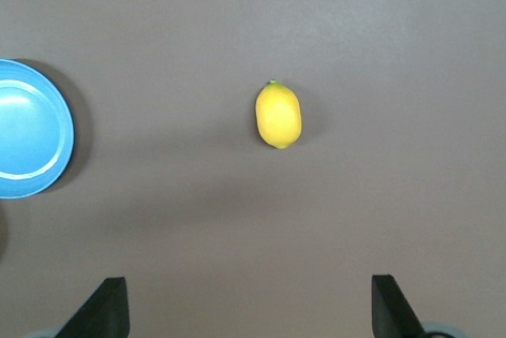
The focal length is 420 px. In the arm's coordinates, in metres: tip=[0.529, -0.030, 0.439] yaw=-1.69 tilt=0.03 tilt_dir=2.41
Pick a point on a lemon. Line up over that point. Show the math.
Lemon: at (279, 115)
Where the gripper would land: (273, 132)
Gap right in the image ≈ 0.008 m
Gap up in the image ≈ 0.024 m
Image right, in the arm's axes = (cos(yaw), sin(yaw)) = (cos(-1.69), sin(-1.69)) = (-0.119, -0.993)
Image up, in the arm's axes = (-sin(yaw), cos(yaw)) = (0.993, -0.119)
Move = gap right × image right + gap up × image up = 0.008 × (-0.119, -0.993) + 0.024 × (0.993, -0.119) = (0.023, -0.011) m
Target = tip + move = (0.529, -0.030) + (0.023, -0.011) = (0.552, -0.041) m
Length of the move = √(0.023² + (-0.011)²) = 0.025 m
Lined up already (within 0.02 m)? 0.025 ≥ 0.02, so no
